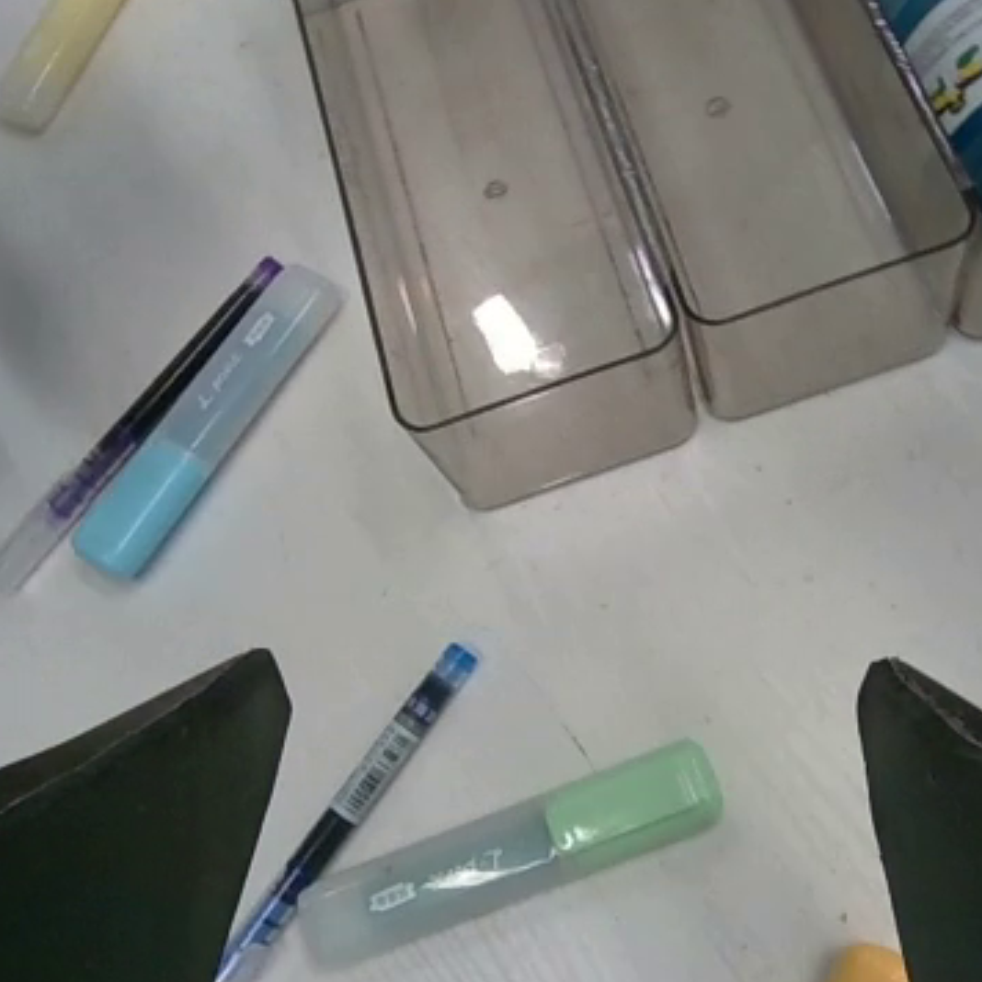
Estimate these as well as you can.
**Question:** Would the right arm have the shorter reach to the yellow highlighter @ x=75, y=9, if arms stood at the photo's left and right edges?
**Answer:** no

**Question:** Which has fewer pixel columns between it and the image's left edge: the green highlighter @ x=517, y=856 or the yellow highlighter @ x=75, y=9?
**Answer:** the yellow highlighter

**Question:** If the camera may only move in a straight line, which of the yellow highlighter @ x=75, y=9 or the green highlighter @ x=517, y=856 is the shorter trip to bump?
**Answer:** the green highlighter

